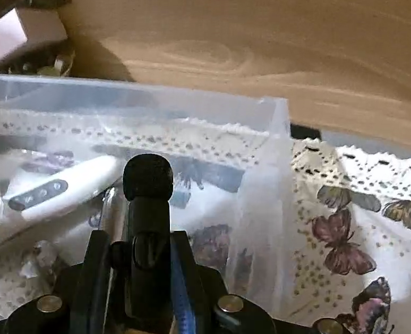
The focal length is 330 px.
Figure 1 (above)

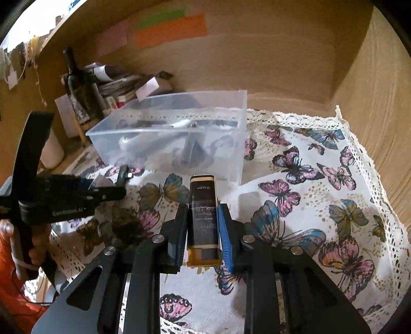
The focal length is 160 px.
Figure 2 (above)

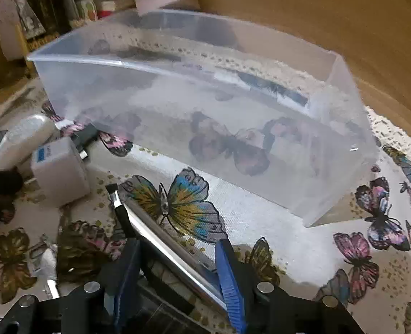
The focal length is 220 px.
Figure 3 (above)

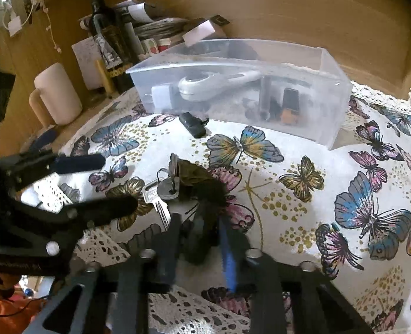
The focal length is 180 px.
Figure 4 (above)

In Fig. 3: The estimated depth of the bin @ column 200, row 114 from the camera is twelve centimetres.
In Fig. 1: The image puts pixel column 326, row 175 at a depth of twenty-five centimetres.
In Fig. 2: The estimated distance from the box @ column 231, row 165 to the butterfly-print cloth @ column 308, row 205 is eleven centimetres.
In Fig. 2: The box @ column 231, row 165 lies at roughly eighteen centimetres from the camera.
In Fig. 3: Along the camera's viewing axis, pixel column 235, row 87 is ten centimetres out.
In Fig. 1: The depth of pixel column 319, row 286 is eighteen centimetres.
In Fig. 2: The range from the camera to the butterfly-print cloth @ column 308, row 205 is fifteen centimetres.
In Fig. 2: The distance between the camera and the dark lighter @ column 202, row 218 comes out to eleven centimetres.
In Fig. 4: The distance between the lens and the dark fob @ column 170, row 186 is fifteen centimetres.
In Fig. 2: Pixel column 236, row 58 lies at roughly thirty centimetres from the camera.
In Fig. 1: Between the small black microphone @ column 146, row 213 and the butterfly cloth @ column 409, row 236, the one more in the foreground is the small black microphone.
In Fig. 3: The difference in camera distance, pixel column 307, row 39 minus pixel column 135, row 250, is seventeen centimetres.
